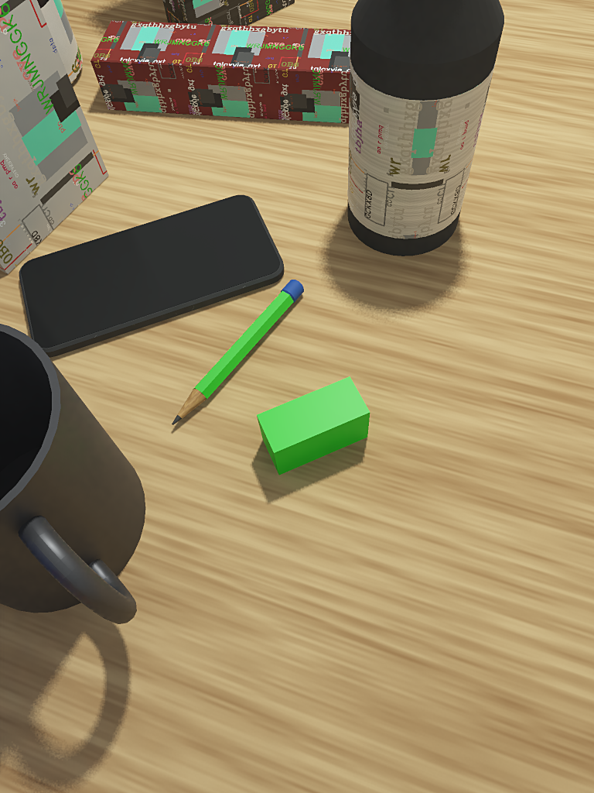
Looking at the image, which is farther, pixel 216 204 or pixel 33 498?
pixel 216 204

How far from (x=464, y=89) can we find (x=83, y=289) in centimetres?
23.0

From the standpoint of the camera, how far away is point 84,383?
1.125ft

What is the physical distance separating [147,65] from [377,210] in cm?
20.0

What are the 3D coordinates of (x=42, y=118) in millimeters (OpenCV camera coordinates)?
(-146, -159, 354)

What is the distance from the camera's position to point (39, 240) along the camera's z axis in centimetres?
39.3

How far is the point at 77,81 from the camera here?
473 mm

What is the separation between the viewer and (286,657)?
270 mm

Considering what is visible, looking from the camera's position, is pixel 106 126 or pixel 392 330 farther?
pixel 106 126

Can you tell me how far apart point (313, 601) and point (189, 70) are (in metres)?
0.348

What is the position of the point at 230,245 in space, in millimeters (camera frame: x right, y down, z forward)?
(-40, -91, 374)

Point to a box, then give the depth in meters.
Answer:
(226, 70), 0.411 meters

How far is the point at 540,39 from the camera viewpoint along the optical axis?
1.525ft

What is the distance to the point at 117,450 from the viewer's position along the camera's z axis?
28.0 cm

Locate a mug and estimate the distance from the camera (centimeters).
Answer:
[60,493], 21.9 centimeters

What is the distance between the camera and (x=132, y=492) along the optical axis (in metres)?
0.287

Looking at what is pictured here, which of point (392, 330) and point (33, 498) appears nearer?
point (33, 498)

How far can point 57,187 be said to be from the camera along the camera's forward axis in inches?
15.23

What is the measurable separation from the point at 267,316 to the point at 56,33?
274mm
